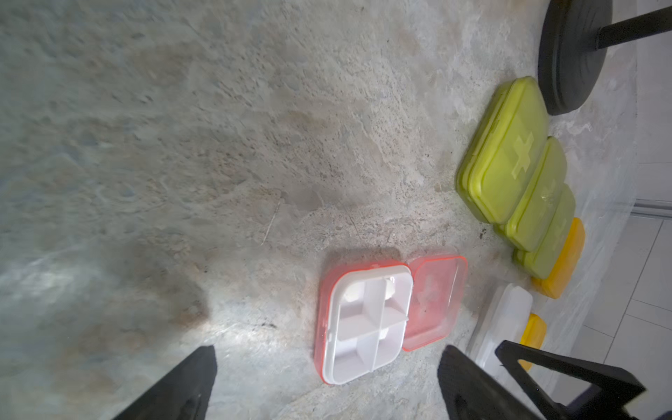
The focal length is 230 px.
The orange-yellow lid at x=551, y=286 stays where it is. Does the black stand at x=579, y=31 need to move up or down in the image to get there?
down
Should the gripper translate right or left in the image frame to decrease separation from the orange-yellow lid at x=551, y=286?
right
In this wrist-camera image, is the black stand at x=579, y=31 farther from the camera than the orange-yellow lid at x=551, y=286 or closer to it?
closer
In which horizontal direction in the image should the gripper be moved to line up with the black stand at x=579, y=31?
right
